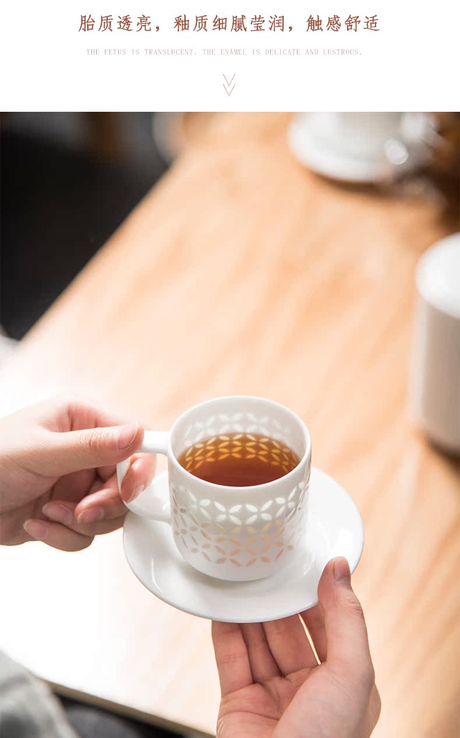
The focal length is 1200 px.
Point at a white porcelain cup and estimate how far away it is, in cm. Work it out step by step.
Position in the image: (223, 509)
Endpoints: (214, 400), (245, 580)
Span in pixels = sqrt((245 - 214)^2 + (580 - 400)^2) = 183 px
Physical span ≈ 10.0 cm
Depth = focal length * physical span / span in pixels = 1200 * 10.0 / 183 = 65.6 cm
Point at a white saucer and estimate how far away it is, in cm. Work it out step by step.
Position in the image: (256, 594)
Endpoints: (141, 581), (363, 541)
Span in pixels = sqrt((363 - 141)^2 + (581 - 541)^2) = 226 px
Physical span ≈ 12.9 cm
Depth = focal length * physical span / span in pixels = 1200 * 12.9 / 226 = 68.5 cm
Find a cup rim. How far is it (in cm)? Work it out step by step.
Position in the image: (255, 486)
Endpoints: (167, 445), (311, 449)
Span in pixels = sqrt((311 - 167)^2 + (449 - 445)^2) = 144 px
Physical span ≈ 7.6 cm
Depth = focal length * physical span / span in pixels = 1200 * 7.6 / 144 = 63.3 cm
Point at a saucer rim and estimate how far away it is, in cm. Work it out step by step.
Position in the image: (240, 584)
Endpoints: (149, 591), (361, 544)
Span in pixels = sqrt((361 - 149)^2 + (591 - 544)^2) = 217 px
Physical span ≈ 12.4 cm
Depth = focal length * physical span / span in pixels = 1200 * 12.4 / 217 = 68.6 cm
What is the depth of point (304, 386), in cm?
89.8
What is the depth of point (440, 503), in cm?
81.7
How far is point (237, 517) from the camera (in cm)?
62.9
